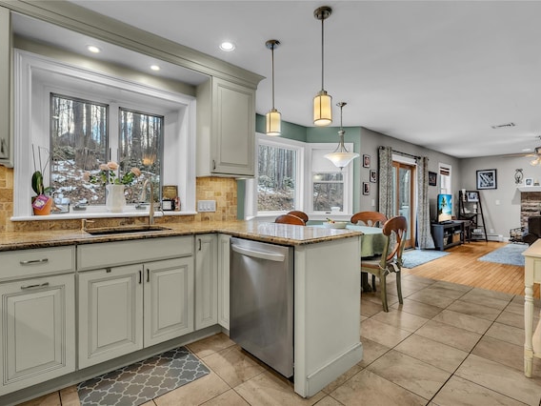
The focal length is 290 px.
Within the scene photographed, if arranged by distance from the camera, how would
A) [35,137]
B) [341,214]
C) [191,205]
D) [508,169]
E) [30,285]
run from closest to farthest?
[30,285] → [35,137] → [191,205] → [341,214] → [508,169]

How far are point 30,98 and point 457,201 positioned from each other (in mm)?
10218

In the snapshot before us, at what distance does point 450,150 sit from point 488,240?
121 inches

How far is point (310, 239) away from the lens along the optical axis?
174 centimetres

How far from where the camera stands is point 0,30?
181 cm

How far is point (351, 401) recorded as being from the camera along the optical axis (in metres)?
1.73

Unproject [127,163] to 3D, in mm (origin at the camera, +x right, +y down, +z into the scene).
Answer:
(-1430, -394, 2883)

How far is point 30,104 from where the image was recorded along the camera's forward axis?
2.13 m

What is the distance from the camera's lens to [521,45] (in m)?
2.61

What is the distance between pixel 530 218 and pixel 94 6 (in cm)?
627

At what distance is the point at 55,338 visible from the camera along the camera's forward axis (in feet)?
5.57

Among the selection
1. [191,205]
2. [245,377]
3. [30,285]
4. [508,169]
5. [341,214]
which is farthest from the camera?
[508,169]

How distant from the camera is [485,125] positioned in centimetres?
533

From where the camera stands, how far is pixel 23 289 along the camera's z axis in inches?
62.8

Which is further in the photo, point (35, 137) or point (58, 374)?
point (35, 137)

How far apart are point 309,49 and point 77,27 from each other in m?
1.82

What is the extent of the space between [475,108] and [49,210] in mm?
5327

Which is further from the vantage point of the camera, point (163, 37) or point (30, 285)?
point (163, 37)

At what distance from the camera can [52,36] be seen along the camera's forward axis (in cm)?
212

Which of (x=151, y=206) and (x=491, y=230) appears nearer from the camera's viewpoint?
(x=151, y=206)

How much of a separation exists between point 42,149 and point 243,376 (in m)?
2.38

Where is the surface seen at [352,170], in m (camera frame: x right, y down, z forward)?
(1.45, -0.58, 5.27)

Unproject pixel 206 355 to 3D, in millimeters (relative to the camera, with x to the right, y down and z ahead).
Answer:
(-485, 1146, 2193)
